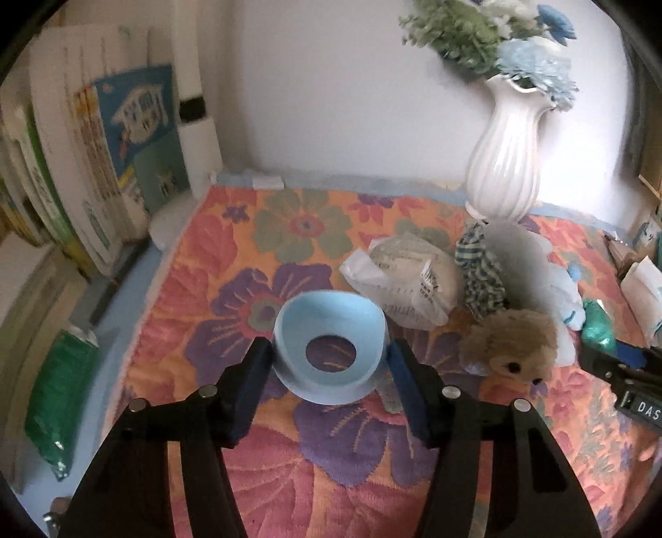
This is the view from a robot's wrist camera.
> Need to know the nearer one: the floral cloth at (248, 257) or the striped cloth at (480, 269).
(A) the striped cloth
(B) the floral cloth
A
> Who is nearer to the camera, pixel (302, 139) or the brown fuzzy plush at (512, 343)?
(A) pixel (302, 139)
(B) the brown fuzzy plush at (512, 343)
B
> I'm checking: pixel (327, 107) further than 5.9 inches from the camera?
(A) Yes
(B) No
A
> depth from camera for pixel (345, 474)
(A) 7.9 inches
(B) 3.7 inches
B
